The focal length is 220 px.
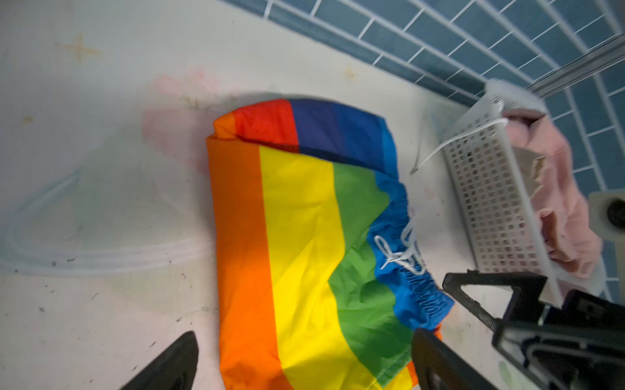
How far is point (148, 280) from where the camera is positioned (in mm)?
184

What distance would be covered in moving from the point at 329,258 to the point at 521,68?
610mm

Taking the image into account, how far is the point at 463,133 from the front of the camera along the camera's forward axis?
1.180 feet

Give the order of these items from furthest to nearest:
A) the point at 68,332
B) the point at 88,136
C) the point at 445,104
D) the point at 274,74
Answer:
the point at 445,104 > the point at 274,74 > the point at 88,136 > the point at 68,332

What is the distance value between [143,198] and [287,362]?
18.7 cm

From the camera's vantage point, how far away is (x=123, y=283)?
0.579 ft

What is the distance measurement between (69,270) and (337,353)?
23.2 cm

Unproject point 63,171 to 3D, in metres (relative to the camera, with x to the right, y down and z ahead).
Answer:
(-0.192, -0.030, 0.174)

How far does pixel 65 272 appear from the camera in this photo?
0.162m

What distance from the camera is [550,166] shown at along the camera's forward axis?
36.4 centimetres

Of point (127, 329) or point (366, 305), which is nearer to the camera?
point (127, 329)

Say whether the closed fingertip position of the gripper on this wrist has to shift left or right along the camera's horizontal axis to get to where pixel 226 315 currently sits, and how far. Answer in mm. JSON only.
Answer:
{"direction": "left", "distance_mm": 64}

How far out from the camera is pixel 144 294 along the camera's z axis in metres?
0.181

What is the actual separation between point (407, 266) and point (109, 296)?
261 mm

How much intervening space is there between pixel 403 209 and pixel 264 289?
0.173 meters

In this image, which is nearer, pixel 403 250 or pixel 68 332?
pixel 68 332

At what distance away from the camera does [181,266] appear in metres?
0.197

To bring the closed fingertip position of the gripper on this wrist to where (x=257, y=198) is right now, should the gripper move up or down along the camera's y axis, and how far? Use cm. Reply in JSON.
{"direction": "up", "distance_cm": 6.2}

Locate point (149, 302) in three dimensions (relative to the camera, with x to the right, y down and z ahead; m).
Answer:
(-0.128, 0.071, 0.181)

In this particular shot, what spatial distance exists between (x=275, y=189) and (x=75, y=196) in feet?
0.520

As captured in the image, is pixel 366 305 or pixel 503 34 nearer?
pixel 366 305

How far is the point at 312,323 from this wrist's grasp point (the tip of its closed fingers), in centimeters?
11.6

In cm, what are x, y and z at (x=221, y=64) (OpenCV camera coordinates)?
(-9.9, -16.2, 25.8)

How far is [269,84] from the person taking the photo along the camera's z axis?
28.4cm

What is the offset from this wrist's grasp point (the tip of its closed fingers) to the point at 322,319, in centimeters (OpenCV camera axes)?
(1.7, 4.4, 11.1)

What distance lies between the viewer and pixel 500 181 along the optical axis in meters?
0.332

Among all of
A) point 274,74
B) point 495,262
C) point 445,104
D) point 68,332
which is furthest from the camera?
point 445,104
